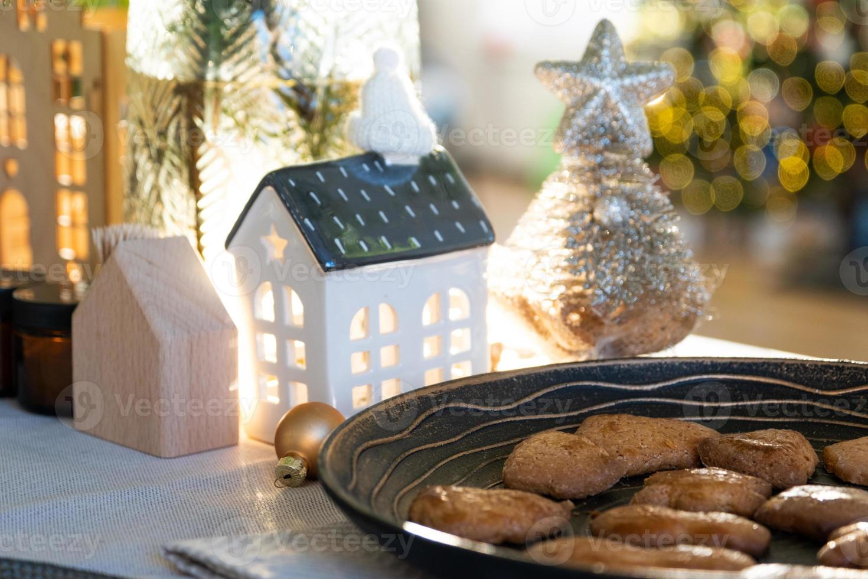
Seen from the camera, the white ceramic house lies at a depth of 57.8 centimeters.
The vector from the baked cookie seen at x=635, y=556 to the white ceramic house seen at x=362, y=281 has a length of 19.2 centimeters.
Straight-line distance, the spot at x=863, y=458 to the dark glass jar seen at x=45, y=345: 33.5 centimeters.
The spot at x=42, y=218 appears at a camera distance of 75.8 centimeters.
